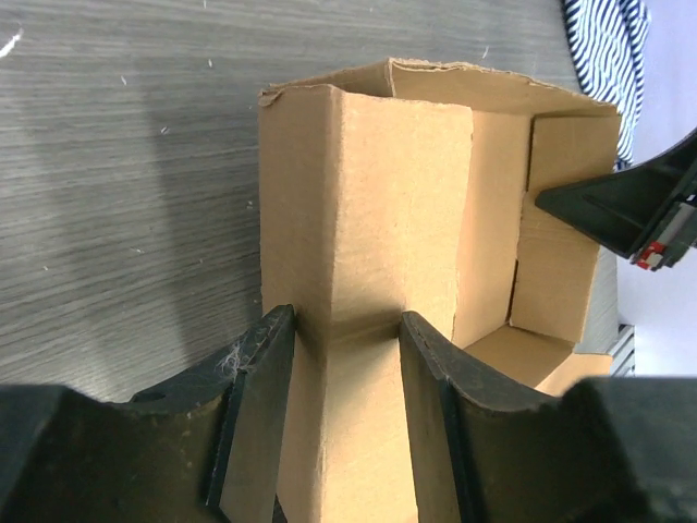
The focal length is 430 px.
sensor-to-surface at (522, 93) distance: 0.223 m.
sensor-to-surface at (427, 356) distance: 0.098 m.
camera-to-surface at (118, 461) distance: 0.044 m.
